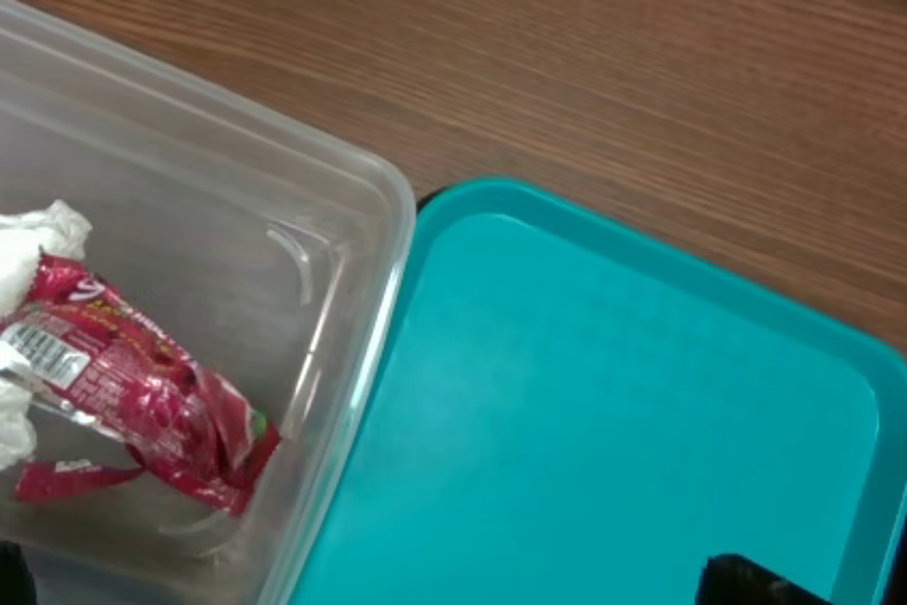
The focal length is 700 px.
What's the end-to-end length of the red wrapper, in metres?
0.121 meters.
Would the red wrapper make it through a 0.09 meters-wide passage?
Yes.
